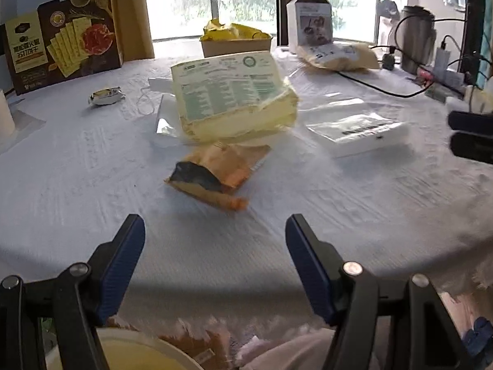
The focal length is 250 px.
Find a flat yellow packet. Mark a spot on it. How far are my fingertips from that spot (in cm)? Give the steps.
Where the fingertips would meet: at (213, 218), depth ≈ 13.1 cm
Flat yellow packet: at (234, 95), depth ≈ 25.1 cm
Forward = object depth − fingertip depth = 25.1 − 13.1 = 12.0 cm
Right of the fingertips ≈ 2.1 cm
Down from the fingertips ≈ -9.2 cm
Distance = √(forward² + right² + down²) = √(12.0² + 2.1² + (-9.2)²) = 15.3 cm
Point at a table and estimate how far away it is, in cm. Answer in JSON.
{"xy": [52, 200], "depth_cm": 21.7}
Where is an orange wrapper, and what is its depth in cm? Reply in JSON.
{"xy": [213, 175], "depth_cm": 18.4}
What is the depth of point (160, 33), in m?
2.21
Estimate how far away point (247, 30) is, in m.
0.54
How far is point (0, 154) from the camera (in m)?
0.29
